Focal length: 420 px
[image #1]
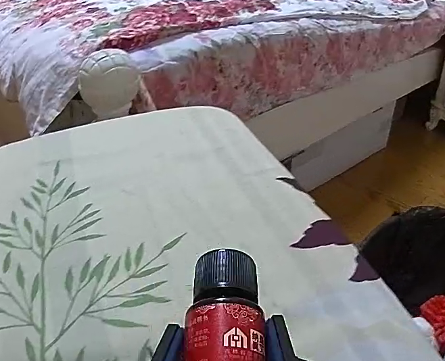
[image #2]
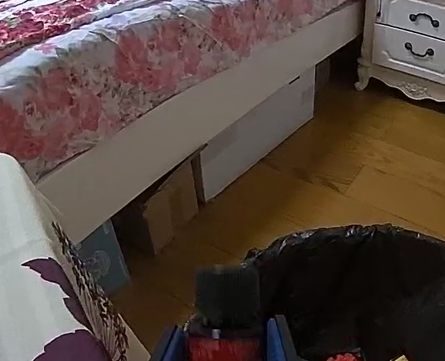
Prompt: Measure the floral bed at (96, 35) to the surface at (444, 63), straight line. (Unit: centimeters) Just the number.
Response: 140

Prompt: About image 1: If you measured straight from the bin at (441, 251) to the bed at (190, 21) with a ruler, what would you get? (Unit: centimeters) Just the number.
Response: 62

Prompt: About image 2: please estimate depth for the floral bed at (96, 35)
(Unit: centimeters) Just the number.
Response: 66

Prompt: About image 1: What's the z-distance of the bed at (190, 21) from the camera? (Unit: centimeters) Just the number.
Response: 79

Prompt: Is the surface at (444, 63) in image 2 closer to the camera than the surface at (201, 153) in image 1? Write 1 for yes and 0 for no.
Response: 0

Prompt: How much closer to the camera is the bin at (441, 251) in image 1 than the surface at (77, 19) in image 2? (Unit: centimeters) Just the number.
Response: 24

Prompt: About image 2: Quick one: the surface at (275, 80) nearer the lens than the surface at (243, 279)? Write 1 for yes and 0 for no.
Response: 0

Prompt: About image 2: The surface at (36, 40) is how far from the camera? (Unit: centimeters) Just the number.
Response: 61

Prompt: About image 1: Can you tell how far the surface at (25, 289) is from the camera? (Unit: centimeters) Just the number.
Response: 23

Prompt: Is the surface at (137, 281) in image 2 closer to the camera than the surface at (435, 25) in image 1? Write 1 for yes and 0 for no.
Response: 1

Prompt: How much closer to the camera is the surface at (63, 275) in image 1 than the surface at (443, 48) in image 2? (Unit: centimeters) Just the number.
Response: 121

